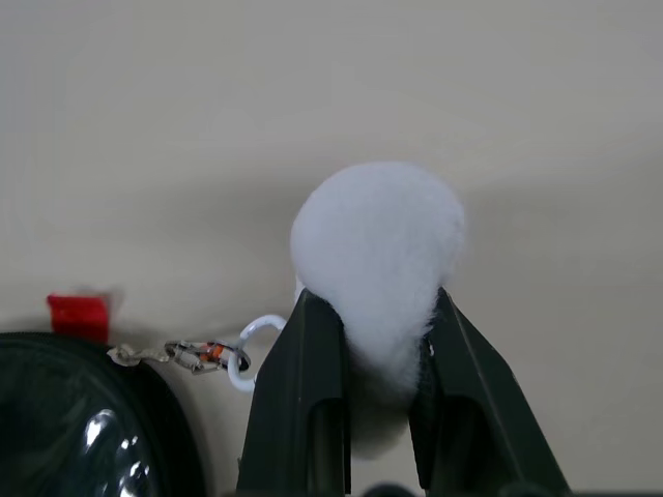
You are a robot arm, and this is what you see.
Need the farther of pixel x=128, y=295 and pixel x=307, y=247 from the camera.
Answer:
pixel x=128, y=295
Looking at this photo, what's the depth of the white fluffy pompom near x=378, y=234? Use millimeters. No need to be exact. Say it as you would aloud.
Answer:
seventy-two millimetres
How far into the scene is pixel x=136, y=334, counting from the camera? Use millimeters. No need to be exact. Say it as you would aloud.
Answer:
one hundred eighty millimetres
Is pixel x=392, y=276 at less than 87 millimetres from the camera? Yes or no?
Answer:
yes
